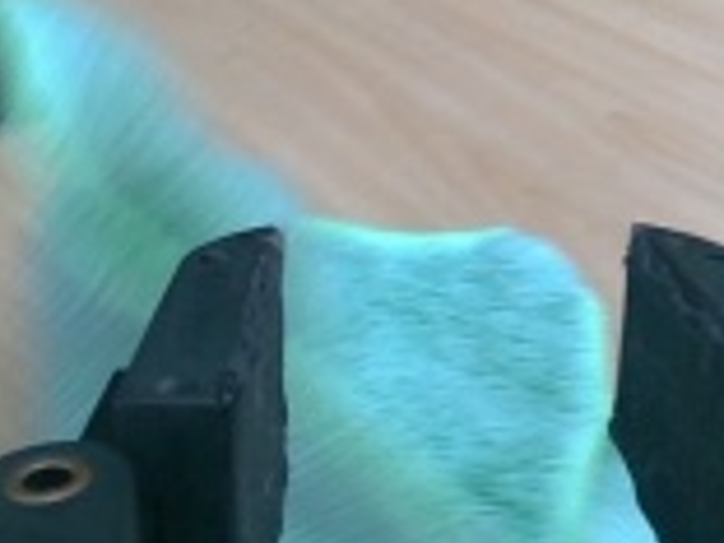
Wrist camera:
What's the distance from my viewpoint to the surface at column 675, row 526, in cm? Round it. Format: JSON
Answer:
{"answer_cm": 9}
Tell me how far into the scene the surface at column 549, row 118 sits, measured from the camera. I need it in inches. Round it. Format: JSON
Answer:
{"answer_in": 15}
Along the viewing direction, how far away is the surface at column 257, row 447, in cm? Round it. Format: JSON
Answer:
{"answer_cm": 8}
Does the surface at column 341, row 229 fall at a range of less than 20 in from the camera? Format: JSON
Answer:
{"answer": true}
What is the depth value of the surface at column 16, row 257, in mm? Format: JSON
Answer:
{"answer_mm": 346}
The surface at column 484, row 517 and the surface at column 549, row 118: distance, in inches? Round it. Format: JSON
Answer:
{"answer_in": 7}
